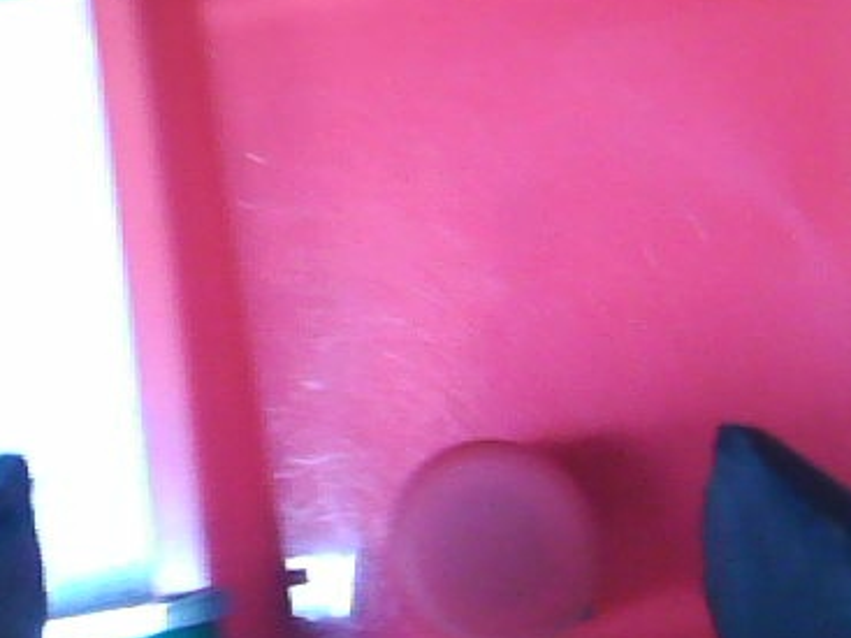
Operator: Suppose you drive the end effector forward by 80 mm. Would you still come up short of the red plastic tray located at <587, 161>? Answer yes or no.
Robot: Yes
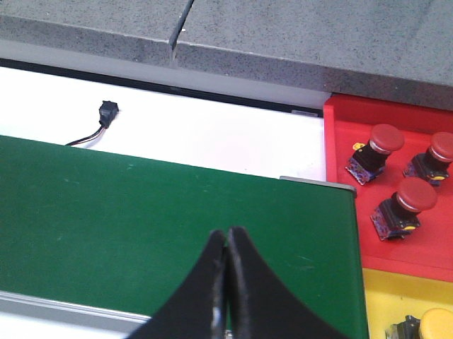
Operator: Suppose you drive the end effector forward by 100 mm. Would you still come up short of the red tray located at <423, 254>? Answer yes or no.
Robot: Yes
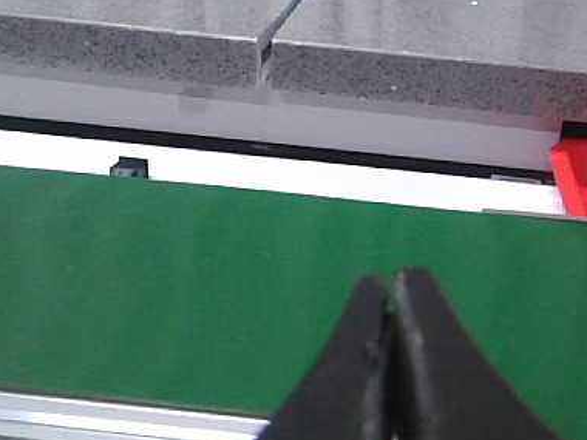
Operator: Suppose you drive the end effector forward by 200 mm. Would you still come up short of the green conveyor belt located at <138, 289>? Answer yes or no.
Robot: No
